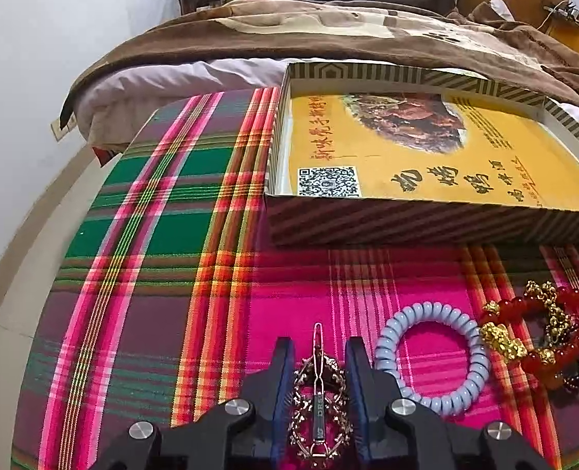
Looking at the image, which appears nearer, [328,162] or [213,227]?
[213,227]

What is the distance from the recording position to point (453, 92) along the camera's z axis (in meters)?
0.303

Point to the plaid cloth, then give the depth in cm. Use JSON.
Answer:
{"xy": [161, 263], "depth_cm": 16.9}

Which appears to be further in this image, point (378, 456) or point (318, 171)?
point (318, 171)

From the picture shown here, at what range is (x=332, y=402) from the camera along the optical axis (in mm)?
108

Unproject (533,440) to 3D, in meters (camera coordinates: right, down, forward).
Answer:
(0.104, 0.087, 0.084)

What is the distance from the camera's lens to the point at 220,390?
11.9 cm

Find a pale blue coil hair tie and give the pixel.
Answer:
(431,359)

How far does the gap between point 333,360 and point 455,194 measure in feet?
0.454

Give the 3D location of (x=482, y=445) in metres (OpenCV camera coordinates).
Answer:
(0.045, 0.050, 0.053)

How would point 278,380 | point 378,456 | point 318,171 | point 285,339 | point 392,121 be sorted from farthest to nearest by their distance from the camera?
point 392,121 > point 318,171 > point 285,339 > point 278,380 > point 378,456

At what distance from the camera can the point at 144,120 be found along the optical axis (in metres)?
0.600

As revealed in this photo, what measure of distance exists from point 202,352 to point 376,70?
1.027 feet

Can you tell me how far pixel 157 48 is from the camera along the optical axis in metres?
0.592

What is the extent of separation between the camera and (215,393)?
118 millimetres

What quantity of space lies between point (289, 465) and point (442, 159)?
8.71 inches

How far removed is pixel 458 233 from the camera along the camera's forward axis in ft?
0.507

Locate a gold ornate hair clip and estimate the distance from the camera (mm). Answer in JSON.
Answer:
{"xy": [318, 411], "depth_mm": 105}

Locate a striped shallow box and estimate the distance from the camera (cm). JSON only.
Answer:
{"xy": [428, 225], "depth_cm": 15.1}

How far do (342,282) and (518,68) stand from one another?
102.7 centimetres

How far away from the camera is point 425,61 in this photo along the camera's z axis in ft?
1.897
